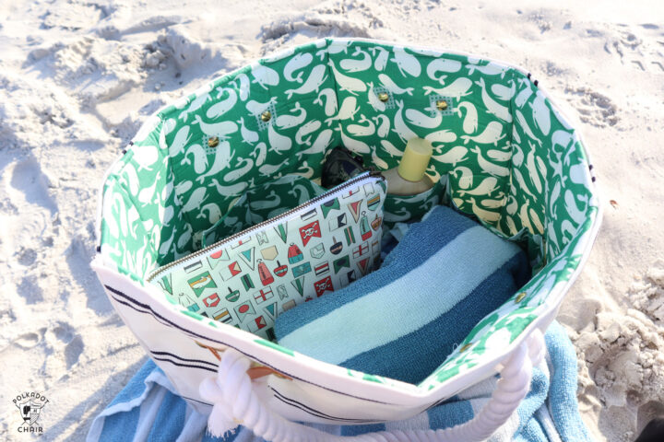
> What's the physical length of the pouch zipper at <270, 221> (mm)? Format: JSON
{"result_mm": 289}
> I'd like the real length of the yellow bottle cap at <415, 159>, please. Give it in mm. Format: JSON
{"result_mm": 53}
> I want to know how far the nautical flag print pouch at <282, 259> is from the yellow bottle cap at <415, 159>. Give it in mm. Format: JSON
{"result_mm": 201}
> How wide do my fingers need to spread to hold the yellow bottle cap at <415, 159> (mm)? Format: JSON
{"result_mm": 32}
